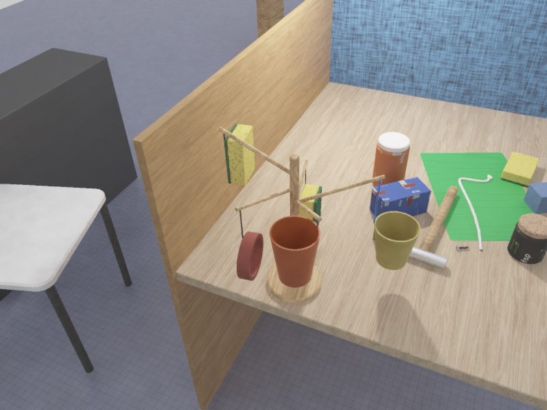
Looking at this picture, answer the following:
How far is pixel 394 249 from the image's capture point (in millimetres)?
963

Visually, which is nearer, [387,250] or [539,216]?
[387,250]

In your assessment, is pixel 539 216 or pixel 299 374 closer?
pixel 539 216

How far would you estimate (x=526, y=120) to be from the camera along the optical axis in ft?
5.25

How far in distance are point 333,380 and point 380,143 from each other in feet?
2.65

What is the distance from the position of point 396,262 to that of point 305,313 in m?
0.22

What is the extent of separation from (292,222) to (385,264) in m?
0.26

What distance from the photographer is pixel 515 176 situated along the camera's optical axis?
4.350 ft

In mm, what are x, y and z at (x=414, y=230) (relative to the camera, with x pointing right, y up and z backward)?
(289, -53, -996)

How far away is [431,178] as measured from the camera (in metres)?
1.37

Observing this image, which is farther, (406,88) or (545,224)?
(406,88)

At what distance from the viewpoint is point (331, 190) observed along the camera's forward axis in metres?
0.93

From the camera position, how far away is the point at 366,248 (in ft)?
3.82

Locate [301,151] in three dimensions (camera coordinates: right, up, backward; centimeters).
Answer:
(8.8, 16.6, -149.6)

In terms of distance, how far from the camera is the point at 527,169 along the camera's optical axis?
1337 millimetres

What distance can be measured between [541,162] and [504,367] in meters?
0.74

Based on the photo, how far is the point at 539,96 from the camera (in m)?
1.57

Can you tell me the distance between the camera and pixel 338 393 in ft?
5.08

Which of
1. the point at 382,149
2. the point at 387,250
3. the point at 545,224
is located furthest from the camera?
the point at 382,149

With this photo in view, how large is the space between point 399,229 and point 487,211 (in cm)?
36.8

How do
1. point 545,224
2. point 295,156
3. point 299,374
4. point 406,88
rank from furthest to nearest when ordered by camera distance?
point 406,88 → point 299,374 → point 545,224 → point 295,156

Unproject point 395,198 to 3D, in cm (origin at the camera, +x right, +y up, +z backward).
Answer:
(30.0, 1.6, -119.2)

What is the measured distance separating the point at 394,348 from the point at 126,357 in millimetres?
1065
